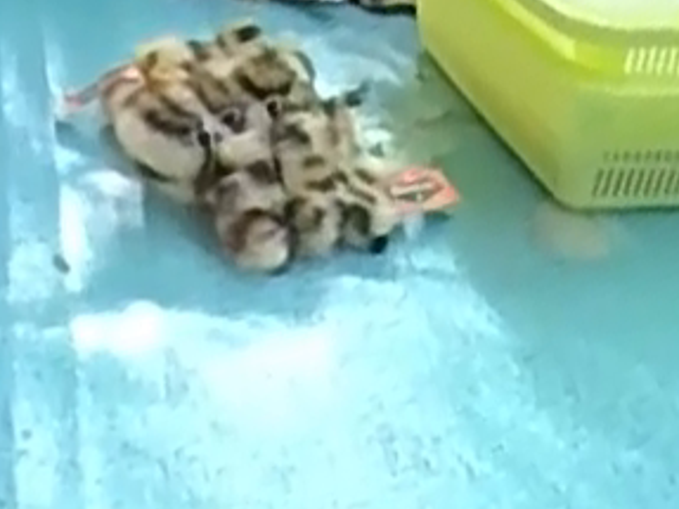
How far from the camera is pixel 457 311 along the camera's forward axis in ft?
1.967

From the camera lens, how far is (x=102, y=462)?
49.5 cm

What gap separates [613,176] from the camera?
26.13 inches

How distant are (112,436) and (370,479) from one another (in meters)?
0.087

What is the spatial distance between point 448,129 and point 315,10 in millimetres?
158

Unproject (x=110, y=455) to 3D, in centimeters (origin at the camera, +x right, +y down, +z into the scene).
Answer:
(-7.5, 6.6, 50.0)

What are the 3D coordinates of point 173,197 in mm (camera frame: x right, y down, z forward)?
(-71, -25, 648)

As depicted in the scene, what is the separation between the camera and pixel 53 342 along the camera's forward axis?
551 mm

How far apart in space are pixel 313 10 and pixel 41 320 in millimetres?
360

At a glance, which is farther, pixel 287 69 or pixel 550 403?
pixel 287 69

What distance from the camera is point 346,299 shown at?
60.7 cm

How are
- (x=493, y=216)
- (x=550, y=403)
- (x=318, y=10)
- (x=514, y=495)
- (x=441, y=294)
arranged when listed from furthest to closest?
1. (x=318, y=10)
2. (x=493, y=216)
3. (x=441, y=294)
4. (x=550, y=403)
5. (x=514, y=495)

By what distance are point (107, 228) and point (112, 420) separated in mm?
133

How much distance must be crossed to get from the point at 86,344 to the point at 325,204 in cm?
12.2

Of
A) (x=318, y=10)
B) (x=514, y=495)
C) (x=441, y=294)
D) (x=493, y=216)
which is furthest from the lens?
(x=318, y=10)

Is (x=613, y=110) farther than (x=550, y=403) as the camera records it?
Yes

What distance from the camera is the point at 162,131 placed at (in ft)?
2.059

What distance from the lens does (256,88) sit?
0.643m

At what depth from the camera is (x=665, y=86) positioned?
62.9cm

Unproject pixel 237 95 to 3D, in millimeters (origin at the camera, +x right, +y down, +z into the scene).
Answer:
(-44, -68, 642)

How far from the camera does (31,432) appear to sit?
50.4cm

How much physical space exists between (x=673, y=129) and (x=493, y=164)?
0.360 feet

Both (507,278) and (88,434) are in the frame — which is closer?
(88,434)
